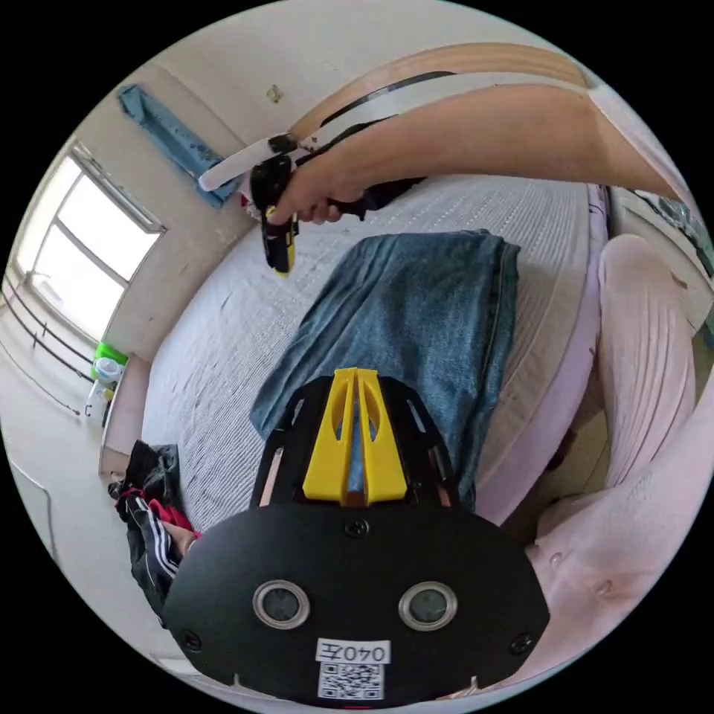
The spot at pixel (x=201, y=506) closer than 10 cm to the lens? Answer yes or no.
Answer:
No.
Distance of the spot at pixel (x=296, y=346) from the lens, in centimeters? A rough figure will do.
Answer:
Somewhere near 32 cm.
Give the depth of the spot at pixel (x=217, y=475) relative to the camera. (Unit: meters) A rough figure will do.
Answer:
About 0.34 m from the camera.
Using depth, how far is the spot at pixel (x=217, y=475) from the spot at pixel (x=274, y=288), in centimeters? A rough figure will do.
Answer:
The distance is about 52 cm.
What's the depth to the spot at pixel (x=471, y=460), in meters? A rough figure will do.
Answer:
The spot at pixel (x=471, y=460) sits about 0.15 m away.
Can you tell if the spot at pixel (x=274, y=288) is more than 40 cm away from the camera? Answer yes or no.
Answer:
Yes.
